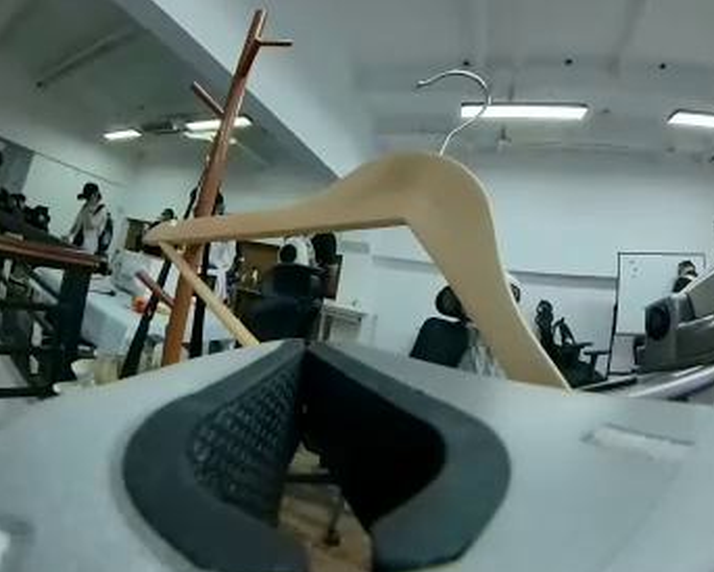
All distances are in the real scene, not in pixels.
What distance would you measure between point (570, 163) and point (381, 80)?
8.634 ft

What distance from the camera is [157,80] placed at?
3187mm

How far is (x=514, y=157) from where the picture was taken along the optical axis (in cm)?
372.8

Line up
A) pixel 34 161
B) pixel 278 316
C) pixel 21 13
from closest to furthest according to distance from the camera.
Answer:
pixel 278 316 → pixel 21 13 → pixel 34 161

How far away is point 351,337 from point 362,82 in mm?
3142

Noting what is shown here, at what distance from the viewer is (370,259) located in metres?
4.259

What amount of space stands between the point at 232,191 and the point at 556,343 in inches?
196.82

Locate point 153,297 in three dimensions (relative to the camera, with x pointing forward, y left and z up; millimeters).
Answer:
(530, 377, -40)

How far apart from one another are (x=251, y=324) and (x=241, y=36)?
162.3 cm

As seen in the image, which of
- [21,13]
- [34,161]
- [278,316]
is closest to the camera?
[278,316]

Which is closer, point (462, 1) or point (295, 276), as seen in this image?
point (295, 276)

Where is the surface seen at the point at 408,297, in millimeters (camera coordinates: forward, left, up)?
(4125, -644, -153)

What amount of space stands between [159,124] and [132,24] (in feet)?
5.592

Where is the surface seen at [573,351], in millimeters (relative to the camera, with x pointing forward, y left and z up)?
(3046, -2137, -744)

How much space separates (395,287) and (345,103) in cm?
235.0

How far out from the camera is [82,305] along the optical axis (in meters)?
1.023

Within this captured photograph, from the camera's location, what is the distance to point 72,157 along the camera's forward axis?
157.07 inches

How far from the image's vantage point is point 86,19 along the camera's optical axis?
193.6 centimetres

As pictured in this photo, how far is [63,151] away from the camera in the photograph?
149.79 inches

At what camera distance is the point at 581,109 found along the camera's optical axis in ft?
7.597

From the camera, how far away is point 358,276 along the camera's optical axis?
13.987ft

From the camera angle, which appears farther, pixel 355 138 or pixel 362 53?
pixel 355 138

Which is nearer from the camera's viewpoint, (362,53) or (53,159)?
(362,53)
